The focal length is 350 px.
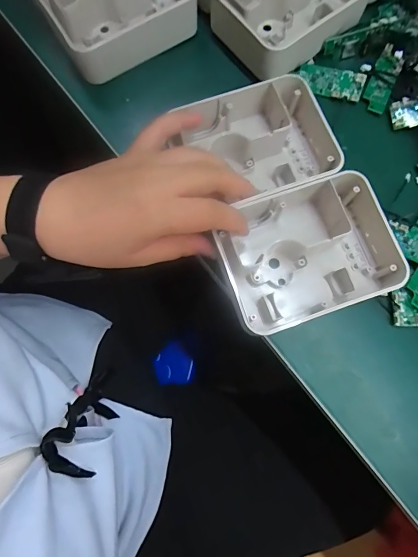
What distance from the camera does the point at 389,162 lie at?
321mm

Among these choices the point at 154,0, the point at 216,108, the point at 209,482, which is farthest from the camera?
the point at 209,482

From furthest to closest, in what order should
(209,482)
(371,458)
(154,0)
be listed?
(209,482) → (154,0) → (371,458)

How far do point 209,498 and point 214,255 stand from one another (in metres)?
0.354

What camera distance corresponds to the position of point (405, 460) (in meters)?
0.271

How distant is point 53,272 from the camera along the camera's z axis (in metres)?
0.299

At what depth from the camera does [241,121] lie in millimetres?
325

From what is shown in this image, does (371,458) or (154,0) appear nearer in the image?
(371,458)

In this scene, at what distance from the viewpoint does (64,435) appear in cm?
21.8

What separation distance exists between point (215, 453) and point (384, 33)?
0.522 metres

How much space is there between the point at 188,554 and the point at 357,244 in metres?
0.414

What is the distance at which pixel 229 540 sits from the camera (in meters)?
0.434

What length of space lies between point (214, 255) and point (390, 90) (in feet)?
0.763

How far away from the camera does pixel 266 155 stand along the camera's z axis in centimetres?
31.6

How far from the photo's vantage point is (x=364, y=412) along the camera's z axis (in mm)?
272

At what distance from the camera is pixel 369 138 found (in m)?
0.327

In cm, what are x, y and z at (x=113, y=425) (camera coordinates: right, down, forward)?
(-9.0, 13.8, 33.2)

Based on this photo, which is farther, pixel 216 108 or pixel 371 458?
pixel 216 108

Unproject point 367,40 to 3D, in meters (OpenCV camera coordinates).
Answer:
(0.150, -0.225, 0.333)

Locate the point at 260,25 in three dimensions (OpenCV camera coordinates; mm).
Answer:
(48, -241, 335)

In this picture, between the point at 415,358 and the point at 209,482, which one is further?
the point at 209,482

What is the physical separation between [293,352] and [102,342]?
198 mm

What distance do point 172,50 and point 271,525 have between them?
549 millimetres
